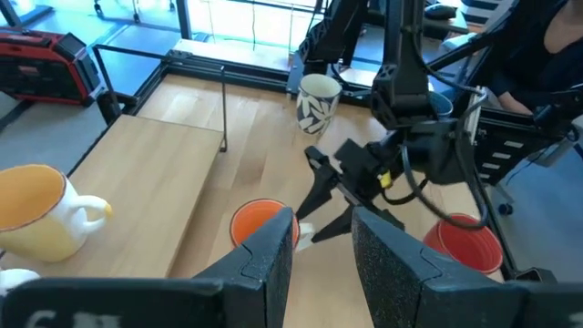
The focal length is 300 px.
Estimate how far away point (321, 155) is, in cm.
42.6
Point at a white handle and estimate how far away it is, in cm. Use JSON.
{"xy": [89, 201], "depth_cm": 33.0}
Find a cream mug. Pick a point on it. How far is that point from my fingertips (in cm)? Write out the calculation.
Where the fingertips would meet: pixel (321, 218), depth ≈ 11.0 cm
Cream mug: pixel (46, 226), depth ≈ 30.0 cm
Forward = object depth − fingertip depth = 30.0 − 11.0 = 19.0 cm
Right of the fingertips ≈ -26.5 cm
Down from the fingertips ≈ 4.2 cm
Total distance = √(forward² + right² + down²) = √(19.0² + (-26.5)² + 4.2²) = 32.9 cm
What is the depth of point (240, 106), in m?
0.679
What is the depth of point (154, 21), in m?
2.631
